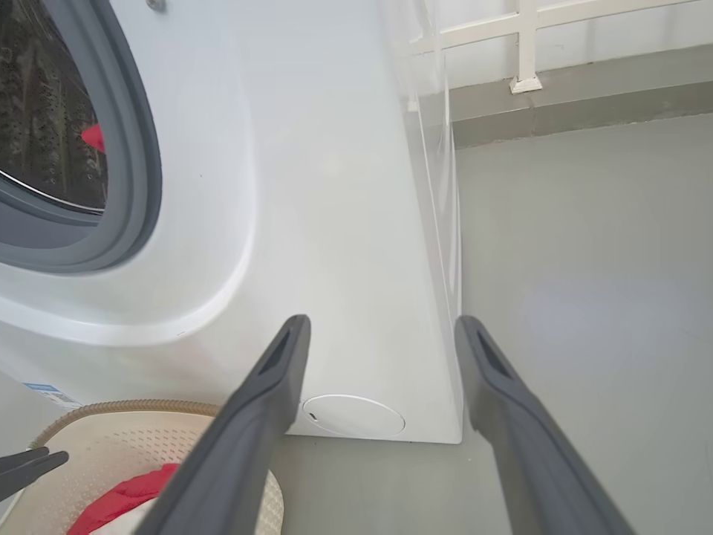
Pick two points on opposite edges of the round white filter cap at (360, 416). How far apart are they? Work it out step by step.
Real size ~ 10.1 cm
Endpoints: (307, 413), (403, 419)
Apparent size = sqrt((403 - 307)**2 + (419 - 413)**2) = 96 px
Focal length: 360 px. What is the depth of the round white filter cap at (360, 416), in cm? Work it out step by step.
Distance = focal length * real size / apparent size = 360 * 10.1 / 96 = 37.9 cm
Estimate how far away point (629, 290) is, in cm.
47.2
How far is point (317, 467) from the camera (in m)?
0.413
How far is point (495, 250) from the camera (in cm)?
58.9
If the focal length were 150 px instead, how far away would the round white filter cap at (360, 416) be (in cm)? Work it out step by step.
Distance = focal length * real size / apparent size = 150 * 10.1 / 96 = 15.8 cm
